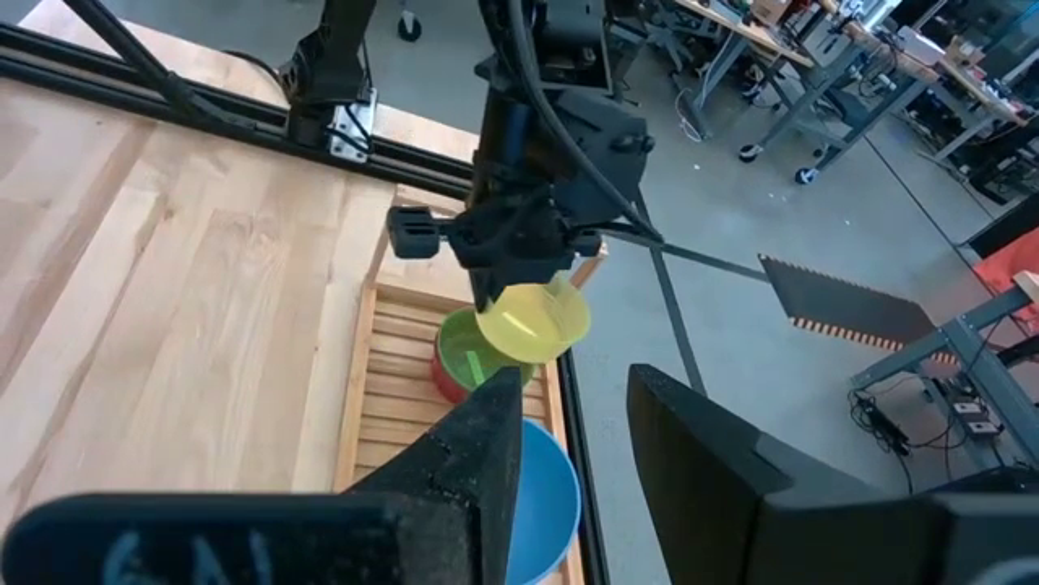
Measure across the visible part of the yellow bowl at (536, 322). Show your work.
Physical size ~ 10.0 cm
Edge pixels: (498, 349), (575, 289)
Size in pixels = sqrt((575 - 498)**2 + (349 - 289)**2) = 98 px
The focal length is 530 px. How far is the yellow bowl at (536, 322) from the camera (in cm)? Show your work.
Distance from the camera = focal length * physical size / size in pixels = 530 * 10.0 / 98 = 54.1 cm
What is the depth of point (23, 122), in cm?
59.0
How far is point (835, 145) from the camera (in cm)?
373.7
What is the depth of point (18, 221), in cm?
52.3
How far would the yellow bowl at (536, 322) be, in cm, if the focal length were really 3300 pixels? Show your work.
Distance from the camera = focal length * physical size / size in pixels = 3300 * 10.0 / 98 = 336.7 cm
